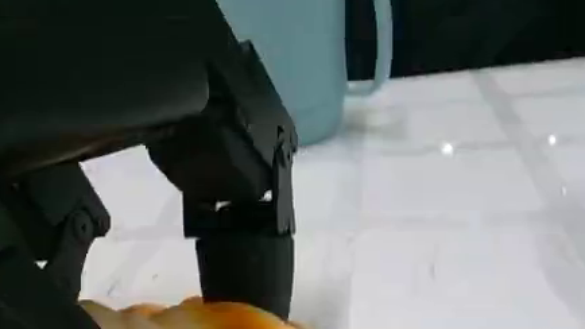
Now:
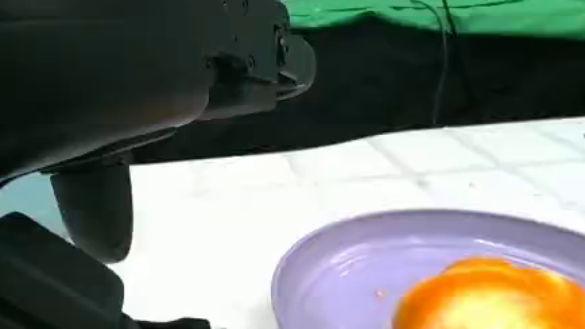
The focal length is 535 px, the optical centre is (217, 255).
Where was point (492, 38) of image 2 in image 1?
out of view
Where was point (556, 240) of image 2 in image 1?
out of view
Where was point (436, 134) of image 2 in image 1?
out of view
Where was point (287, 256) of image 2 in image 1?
out of view
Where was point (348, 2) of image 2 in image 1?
out of view
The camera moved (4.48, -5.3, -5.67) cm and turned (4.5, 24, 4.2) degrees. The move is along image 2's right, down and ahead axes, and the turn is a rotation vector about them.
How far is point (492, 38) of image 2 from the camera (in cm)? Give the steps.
Same point in image 1: out of view, so can't triangulate
Depth ≈ 71.5 cm
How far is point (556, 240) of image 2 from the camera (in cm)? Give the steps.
Same point in image 1: out of view, so can't triangulate
Depth ≈ 29.5 cm
